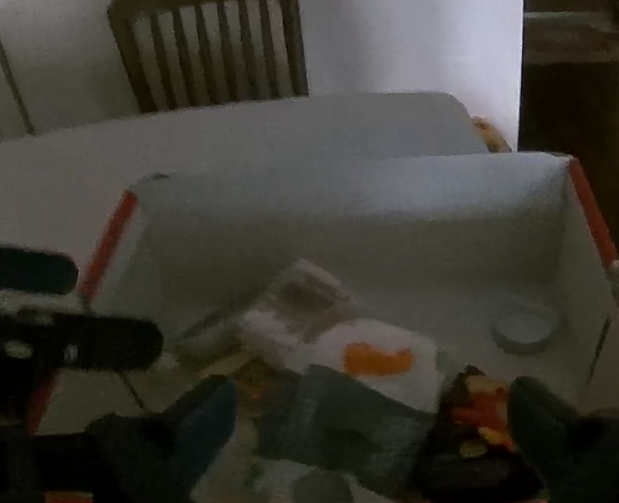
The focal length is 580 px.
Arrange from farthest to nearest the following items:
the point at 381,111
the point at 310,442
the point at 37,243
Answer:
the point at 381,111
the point at 37,243
the point at 310,442

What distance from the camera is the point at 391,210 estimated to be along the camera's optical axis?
1.152 feet

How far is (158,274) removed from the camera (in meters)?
0.386

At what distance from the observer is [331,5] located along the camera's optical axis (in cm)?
122.3

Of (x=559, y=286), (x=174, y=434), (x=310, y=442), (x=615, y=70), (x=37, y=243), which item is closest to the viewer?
(x=174, y=434)

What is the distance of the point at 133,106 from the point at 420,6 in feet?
2.432

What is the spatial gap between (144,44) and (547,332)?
120.3 cm

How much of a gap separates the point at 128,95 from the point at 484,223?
1.229 metres

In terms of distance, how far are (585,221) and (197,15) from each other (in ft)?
3.758

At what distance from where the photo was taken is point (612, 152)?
1756mm

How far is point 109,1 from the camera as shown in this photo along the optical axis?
1.206m

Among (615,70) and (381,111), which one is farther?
(615,70)

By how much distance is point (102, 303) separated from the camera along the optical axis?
304 millimetres

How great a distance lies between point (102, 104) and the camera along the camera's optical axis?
138.5 centimetres

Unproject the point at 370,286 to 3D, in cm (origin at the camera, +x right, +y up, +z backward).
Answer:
(4.1, -2.3, -39.0)

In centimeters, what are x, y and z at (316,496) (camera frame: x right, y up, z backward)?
(0.1, -10.5, -23.4)

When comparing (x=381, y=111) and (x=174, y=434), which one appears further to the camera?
(x=381, y=111)

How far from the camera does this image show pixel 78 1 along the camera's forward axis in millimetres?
1200

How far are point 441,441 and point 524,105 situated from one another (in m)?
2.050

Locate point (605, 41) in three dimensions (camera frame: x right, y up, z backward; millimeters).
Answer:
(1391, 1015, -2373)

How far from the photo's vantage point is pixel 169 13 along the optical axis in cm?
122.7

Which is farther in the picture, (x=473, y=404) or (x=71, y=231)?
(x=71, y=231)

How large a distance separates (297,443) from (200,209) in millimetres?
173
